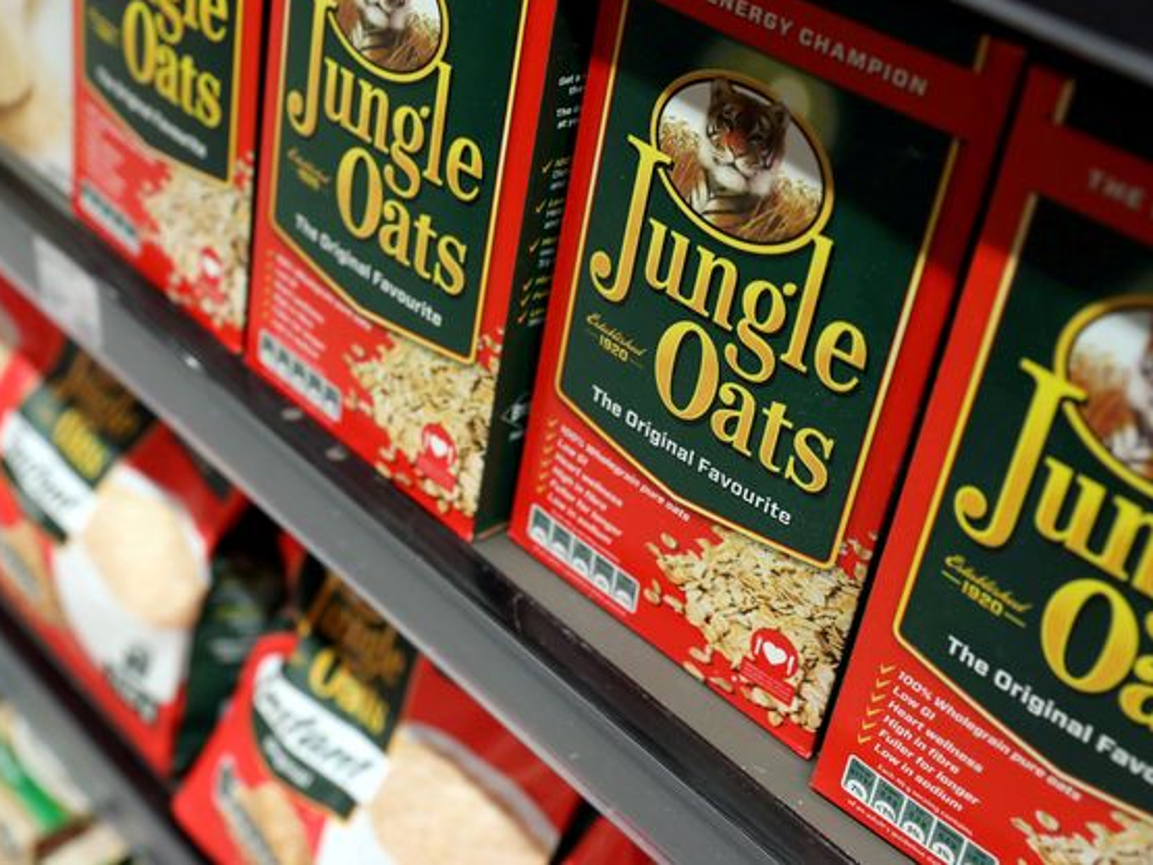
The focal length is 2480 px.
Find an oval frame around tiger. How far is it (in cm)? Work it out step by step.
Location: (784, 175)
Endpoints: (665, 88), (813, 238)
Size in pixels = √((813 - 665)² + (238 - 88)²) = 211 px
Physical size ≈ 6.3 cm
Distance from the camera = focal length · physical size / size in pixels = 2480 · 6.3 / 211 = 74.0 cm
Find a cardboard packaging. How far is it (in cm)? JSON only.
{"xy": [751, 296], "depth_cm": 75.0}
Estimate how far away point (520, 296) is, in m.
0.828
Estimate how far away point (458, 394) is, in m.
0.865
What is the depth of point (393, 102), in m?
0.840
